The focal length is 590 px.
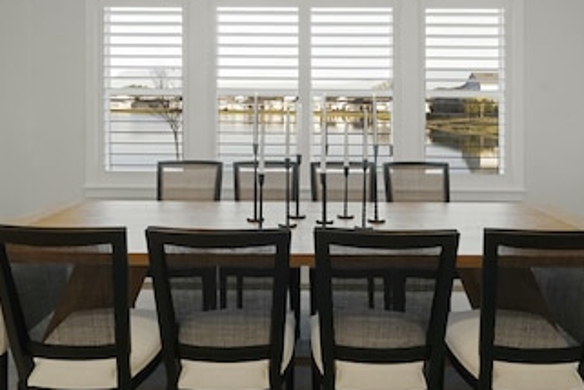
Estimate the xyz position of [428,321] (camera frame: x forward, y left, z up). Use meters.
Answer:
(1.87, -0.42, -0.38)

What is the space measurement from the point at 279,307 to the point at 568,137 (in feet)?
12.3

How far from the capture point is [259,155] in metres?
2.63

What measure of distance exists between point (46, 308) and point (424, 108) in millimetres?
3457

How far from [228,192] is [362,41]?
1.63 metres

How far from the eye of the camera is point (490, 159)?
481 centimetres

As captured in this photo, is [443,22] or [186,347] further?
[443,22]

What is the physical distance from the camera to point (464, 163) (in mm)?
4818

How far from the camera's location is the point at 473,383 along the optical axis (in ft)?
6.57

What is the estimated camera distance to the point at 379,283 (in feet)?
7.87

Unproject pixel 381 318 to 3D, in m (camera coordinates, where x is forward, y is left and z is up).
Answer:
(1.96, -0.29, -0.39)

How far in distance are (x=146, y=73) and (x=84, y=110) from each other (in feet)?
1.92

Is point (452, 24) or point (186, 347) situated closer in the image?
point (186, 347)

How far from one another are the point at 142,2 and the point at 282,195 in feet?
7.16

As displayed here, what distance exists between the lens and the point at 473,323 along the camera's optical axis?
2.21m

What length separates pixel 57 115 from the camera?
4.85 metres

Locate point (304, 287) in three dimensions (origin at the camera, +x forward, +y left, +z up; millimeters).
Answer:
(4471, -98, -664)

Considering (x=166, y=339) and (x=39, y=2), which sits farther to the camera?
(x=39, y=2)

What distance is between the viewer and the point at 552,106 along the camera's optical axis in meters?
4.70

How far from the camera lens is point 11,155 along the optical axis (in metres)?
4.90

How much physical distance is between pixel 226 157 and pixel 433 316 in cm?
325
